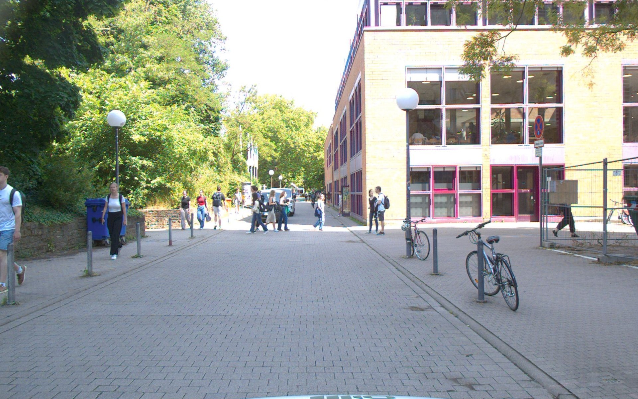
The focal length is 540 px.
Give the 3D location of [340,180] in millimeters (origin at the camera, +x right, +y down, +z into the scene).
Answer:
(1433, -1289, 46668)

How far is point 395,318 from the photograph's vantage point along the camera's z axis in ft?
22.6

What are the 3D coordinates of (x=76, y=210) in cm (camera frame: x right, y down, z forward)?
(-728, 42, 1580)

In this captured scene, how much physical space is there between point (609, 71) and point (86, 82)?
24599mm

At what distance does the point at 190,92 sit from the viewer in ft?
127

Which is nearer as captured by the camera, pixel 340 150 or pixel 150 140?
pixel 150 140

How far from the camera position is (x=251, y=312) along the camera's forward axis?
23.8 ft

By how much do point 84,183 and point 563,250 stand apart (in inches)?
513

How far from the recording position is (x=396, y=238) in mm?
18710

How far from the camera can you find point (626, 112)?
3256 centimetres

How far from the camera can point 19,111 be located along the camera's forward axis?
41.4 feet

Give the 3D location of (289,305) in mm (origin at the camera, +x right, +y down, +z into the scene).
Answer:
(-499, 1489, 7677)

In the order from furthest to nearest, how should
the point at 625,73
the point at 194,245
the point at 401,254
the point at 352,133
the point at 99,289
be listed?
1. the point at 352,133
2. the point at 625,73
3. the point at 194,245
4. the point at 401,254
5. the point at 99,289

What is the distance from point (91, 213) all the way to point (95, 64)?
13.2ft

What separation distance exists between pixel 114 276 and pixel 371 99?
18303mm

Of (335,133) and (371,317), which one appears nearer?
(371,317)

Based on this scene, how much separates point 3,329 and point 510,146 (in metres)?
24.1

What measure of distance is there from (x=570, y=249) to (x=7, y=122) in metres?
14.2

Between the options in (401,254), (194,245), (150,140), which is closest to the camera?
(401,254)

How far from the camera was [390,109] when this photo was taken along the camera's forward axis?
2624 cm

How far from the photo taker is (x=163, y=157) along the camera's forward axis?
82.2 feet

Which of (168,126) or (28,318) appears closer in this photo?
(28,318)

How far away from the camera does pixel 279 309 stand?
24.1ft
